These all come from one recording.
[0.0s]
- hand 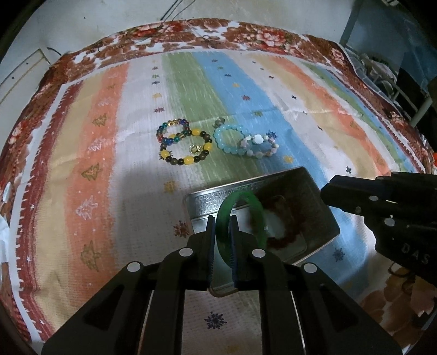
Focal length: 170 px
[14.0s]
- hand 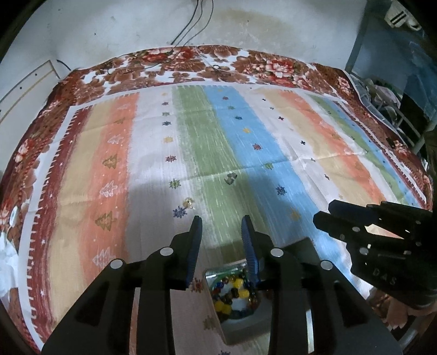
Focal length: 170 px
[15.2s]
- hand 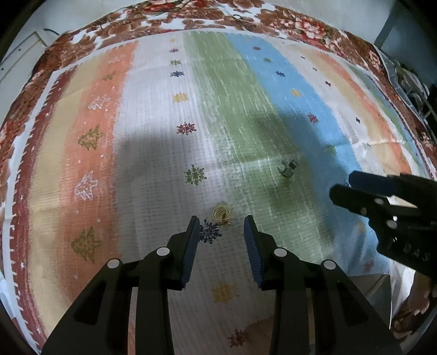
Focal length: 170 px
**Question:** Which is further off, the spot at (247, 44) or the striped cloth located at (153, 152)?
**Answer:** The spot at (247, 44).

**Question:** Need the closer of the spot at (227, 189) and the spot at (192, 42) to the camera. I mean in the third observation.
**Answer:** The spot at (227, 189).

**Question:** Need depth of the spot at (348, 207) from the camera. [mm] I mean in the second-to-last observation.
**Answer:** 136 mm.

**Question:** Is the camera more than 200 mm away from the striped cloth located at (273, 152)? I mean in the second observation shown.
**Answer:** Yes.

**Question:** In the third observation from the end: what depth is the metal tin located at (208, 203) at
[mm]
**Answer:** 174 mm.

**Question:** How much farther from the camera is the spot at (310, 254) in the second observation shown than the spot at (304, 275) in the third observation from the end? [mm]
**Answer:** 120 mm.

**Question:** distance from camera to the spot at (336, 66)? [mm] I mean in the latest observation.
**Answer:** 366 mm.

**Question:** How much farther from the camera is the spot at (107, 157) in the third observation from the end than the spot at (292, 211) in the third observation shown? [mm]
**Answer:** 70 mm.

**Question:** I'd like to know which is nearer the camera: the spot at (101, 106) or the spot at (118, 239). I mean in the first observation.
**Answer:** The spot at (118, 239).

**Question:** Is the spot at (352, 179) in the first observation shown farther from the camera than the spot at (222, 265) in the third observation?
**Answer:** No.

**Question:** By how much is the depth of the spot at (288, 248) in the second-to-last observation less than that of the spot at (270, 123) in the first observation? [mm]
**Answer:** 128 mm.

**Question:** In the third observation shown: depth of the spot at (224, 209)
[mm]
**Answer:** 158 mm.

